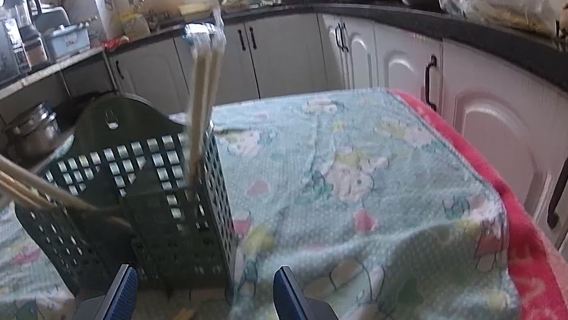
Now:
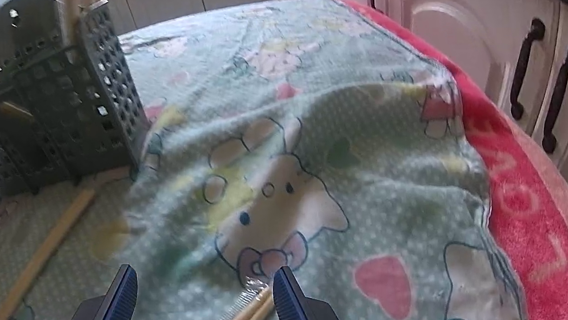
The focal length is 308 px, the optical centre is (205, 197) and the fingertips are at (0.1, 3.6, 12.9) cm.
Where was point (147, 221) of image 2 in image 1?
out of view
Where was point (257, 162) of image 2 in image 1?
[345, 305]
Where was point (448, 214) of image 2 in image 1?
out of view
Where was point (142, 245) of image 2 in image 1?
out of view
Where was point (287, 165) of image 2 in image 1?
[370, 311]
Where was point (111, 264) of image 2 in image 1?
out of view
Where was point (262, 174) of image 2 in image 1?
out of view
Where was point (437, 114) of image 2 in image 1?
[488, 249]
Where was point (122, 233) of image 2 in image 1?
out of view
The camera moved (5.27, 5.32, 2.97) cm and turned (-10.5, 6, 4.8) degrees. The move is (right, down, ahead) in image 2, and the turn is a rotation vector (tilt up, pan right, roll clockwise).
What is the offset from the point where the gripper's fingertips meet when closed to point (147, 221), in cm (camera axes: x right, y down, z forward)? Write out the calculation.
Match in image 1: out of view, so can't triangulate
Depth by eye: about 19.1 cm
Right of the camera = (x - centre x) * depth / focal length = (147 - 205) * 19.1 / 308 = -3.6 cm
Down from the camera = (y - centre y) * depth / focal length = (221 - 197) * 19.1 / 308 = 1.5 cm
Offset = (right, down, depth) - fingertips = (-3.6, 1.5, 19.1) - (0.1, 3.6, 12.9) = (-3.7, -2.1, 6.2) cm
Between the fingers? no
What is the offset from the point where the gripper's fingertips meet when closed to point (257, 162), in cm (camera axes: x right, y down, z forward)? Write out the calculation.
Match in image 1: (345, 305)
Lens distortion: too large to triangulate
Depth by eye: about 19.2 cm
Right of the camera = (x - centre x) * depth / focal length = (257 - 205) * 19.2 / 308 = 3.2 cm
Down from the camera = (y - centre y) * depth / focal length = (162 - 197) * 19.2 / 308 = -2.2 cm
Offset = (right, down, depth) - fingertips = (3.2, -2.2, 19.2) - (0.1, 3.6, 12.9) = (3.1, -5.8, 6.3) cm
Between the fingers? no
